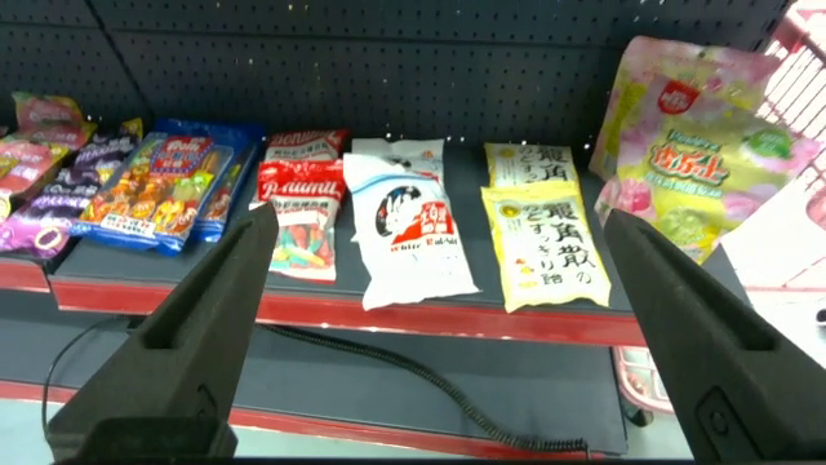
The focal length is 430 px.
**Question:** Can I get the width of the white bag at (407, 226)?
**Answer:** 0.121 m.

**Question:** how far the green bag at (697, 142) from the yellow bag at (542, 239)
**Answer:** 0.192 m.

**Question:** How far does the yellow bag at (542, 239) lie from the point of view of this shot?
**Answer:** 0.531 m.

